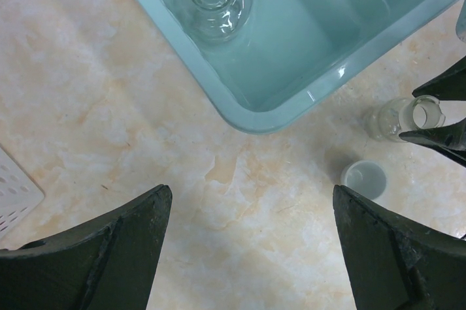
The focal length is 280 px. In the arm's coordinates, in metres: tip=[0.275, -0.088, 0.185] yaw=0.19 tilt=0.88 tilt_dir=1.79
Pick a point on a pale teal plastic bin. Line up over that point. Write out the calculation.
Pale teal plastic bin: at (306, 42)
Spot straight below the gripper: (257, 175)
Gap right in the image: about 0.055 m
Gap up in the image: about 0.149 m
Image right, in the arm's axes = (cos(yaw), sin(yaw)) = (cos(0.19), sin(0.19)) = (0.982, 0.189)
Image up, in the arm's axes = (-sin(yaw), cos(yaw)) = (-0.189, 0.982)
Move = gap right * image right + gap up * image up = 0.055 * (0.982, 0.189) + 0.149 * (-0.189, 0.982) = (0.026, 0.157) m
Goal = tip + move = (0.275, -0.088) + (0.026, 0.157) = (0.301, 0.069) m
Distance to move = sqrt(0.026^2 + 0.157^2) = 0.159 m
Lined up before the move (within 0.02 m)? 0.159 >= 0.02, so no
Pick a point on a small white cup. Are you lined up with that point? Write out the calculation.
Small white cup: at (363, 176)
Spot straight below the gripper: (257, 175)
Gap right in the image: about 0.114 m
Gap up in the image: about -0.001 m
Image right, in the arm's axes = (cos(yaw), sin(yaw)) = (cos(0.19), sin(0.19)) = (0.982, 0.189)
Image up, in the arm's axes = (-sin(yaw), cos(yaw)) = (-0.189, 0.982)
Move = gap right * image right + gap up * image up = 0.114 * (0.982, 0.189) + (-0.001) * (-0.189, 0.982) = (0.112, 0.021) m
Goal = tip + move = (0.275, -0.088) + (0.112, 0.021) = (0.387, -0.067) m
Distance to move = sqrt(0.112^2 + 0.021^2) = 0.114 m
Lined up (within 0.02 m)? 0.114 >= 0.02, so no
